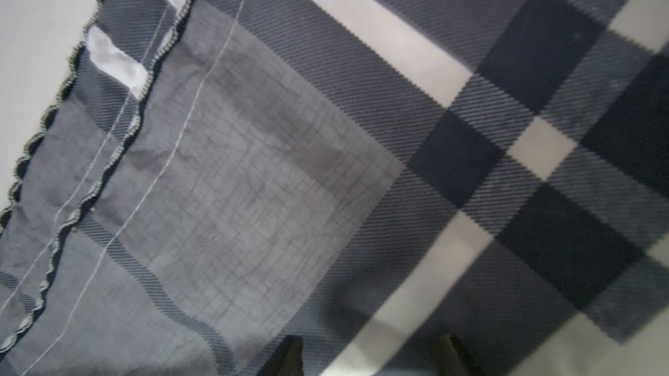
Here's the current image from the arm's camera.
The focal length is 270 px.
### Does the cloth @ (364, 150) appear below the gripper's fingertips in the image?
no

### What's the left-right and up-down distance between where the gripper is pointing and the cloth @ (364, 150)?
left 0.1 cm, then up 5.8 cm

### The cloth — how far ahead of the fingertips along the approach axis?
2.8 cm

